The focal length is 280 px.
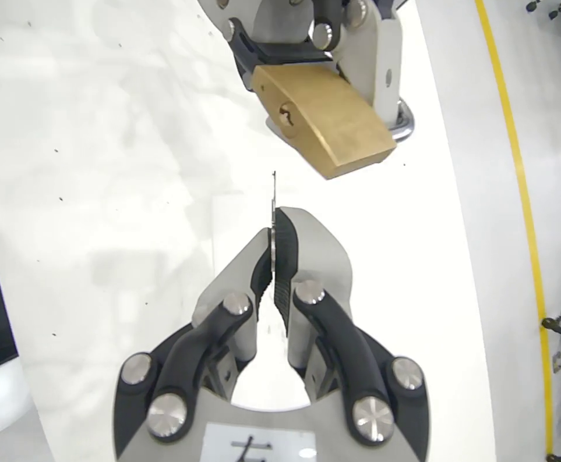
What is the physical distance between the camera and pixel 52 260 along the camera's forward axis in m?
0.254

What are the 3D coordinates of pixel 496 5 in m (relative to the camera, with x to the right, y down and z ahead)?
(1.511, -1.567, 1.834)

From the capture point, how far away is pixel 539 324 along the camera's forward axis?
175.3cm

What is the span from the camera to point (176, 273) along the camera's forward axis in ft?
0.966

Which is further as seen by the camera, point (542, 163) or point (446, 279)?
point (542, 163)

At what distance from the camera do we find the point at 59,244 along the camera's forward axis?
257 millimetres

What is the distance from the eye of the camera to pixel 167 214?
0.294 meters

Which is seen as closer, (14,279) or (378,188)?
(14,279)

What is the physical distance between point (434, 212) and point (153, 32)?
1.465 ft

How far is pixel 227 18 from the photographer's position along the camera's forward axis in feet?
0.367

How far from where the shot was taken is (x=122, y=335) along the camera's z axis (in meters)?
0.275

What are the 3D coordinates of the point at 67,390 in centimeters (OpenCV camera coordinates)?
(-21.8, 16.6, 25.4)

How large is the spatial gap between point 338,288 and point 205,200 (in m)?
0.245

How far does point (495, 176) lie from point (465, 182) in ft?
0.913

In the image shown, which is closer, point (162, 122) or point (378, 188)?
point (162, 122)

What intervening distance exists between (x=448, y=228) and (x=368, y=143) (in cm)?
41.3

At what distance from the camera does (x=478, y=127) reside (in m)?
1.644

